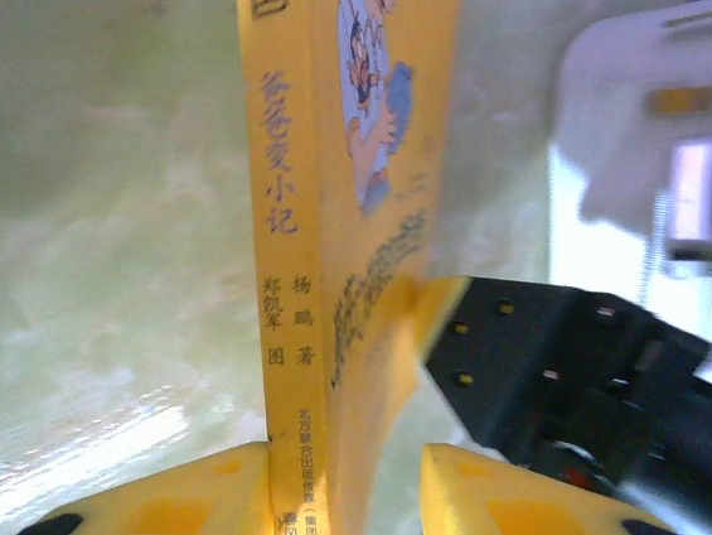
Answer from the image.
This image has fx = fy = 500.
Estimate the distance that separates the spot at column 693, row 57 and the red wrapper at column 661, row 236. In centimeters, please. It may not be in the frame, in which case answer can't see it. can't see it
distance the spot at column 47, row 509 and the spot at column 548, row 303
In centimeters, please. approx. 16.5 cm
What's the range from the camera to the spot at column 631, row 448, in centimeters? approx. 13.2 cm
Give a pixel on a yellow book, and its distance along the optical axis in centimeters. It may not be in the frame, in which case answer can't see it. column 299, row 231, 7.5 cm
